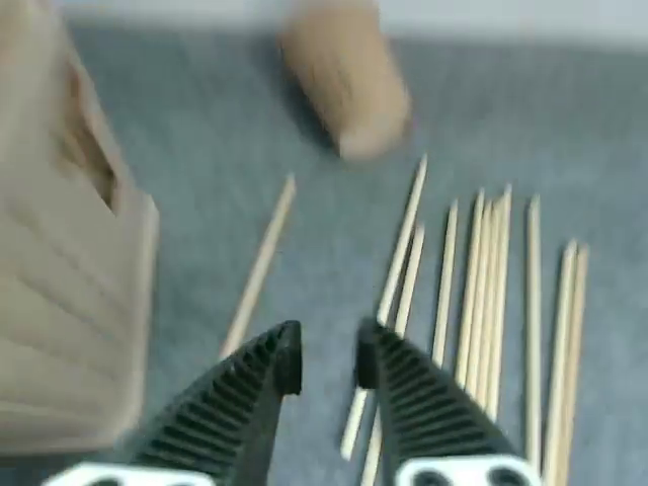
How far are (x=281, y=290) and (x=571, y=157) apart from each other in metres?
0.237

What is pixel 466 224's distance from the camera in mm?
304

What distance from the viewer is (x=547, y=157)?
340 mm

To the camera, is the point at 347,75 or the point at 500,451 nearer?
the point at 500,451

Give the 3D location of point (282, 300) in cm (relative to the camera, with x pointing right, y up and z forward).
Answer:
(-3.2, -3.3, 26.9)

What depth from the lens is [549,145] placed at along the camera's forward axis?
0.347m

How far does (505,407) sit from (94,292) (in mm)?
211

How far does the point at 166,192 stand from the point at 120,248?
0.089 meters

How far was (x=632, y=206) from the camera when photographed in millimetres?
321

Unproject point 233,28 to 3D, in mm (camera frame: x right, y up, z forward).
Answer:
(-88, 181, 387)

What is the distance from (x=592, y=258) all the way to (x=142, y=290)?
276mm

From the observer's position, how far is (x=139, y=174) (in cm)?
30.7

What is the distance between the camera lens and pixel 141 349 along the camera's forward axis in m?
0.243

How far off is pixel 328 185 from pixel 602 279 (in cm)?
18.6

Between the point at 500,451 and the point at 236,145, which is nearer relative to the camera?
the point at 500,451

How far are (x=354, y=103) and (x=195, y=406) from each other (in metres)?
0.231

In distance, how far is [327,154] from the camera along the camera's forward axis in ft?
1.080

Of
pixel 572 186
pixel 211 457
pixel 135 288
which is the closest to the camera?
pixel 211 457

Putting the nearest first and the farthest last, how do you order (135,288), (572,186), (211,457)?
(211,457) → (135,288) → (572,186)

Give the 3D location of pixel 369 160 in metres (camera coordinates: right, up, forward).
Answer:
(0.023, 0.060, 0.328)

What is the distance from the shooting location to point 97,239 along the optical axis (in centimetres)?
19.6

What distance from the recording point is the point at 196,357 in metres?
0.247
